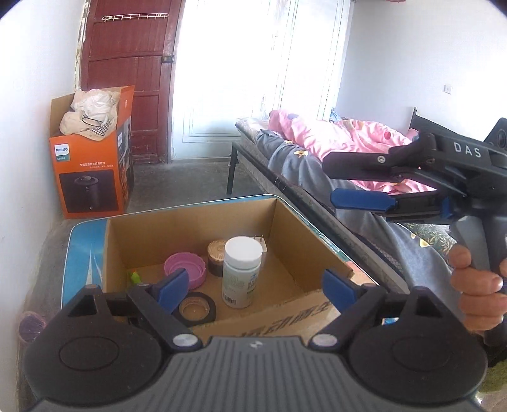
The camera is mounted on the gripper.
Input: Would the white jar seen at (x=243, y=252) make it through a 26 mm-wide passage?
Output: No
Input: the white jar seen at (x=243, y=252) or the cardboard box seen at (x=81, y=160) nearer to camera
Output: The white jar
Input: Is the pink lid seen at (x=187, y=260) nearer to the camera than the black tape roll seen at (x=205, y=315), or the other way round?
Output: The black tape roll
